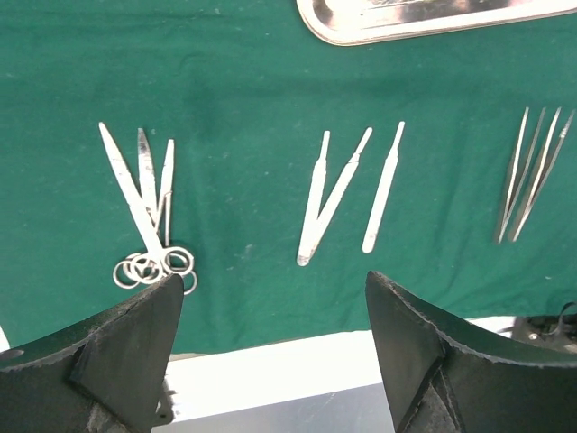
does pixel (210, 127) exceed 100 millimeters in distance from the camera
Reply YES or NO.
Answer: YES
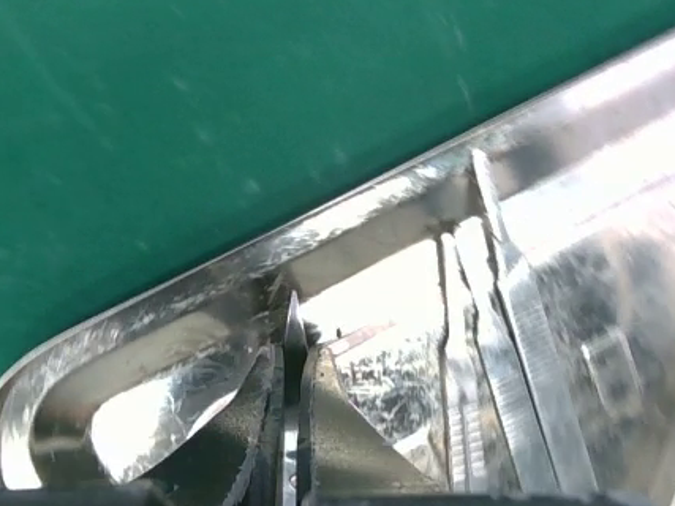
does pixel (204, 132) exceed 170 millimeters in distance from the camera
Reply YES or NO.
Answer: NO
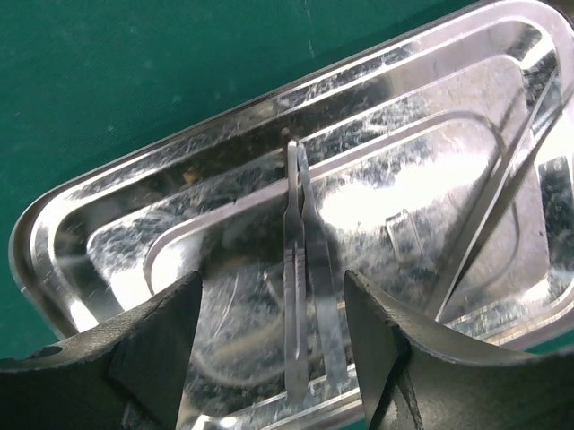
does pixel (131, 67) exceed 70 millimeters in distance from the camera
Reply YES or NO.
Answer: YES
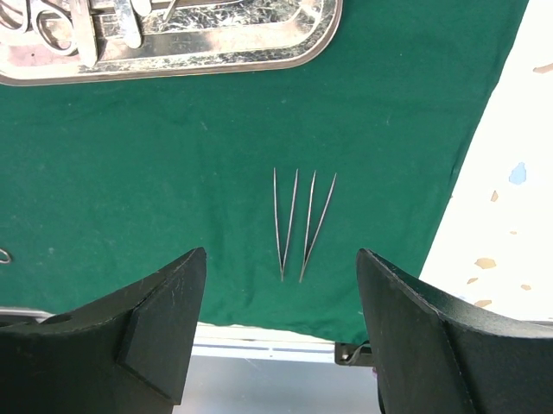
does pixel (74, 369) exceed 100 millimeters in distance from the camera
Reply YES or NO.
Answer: NO
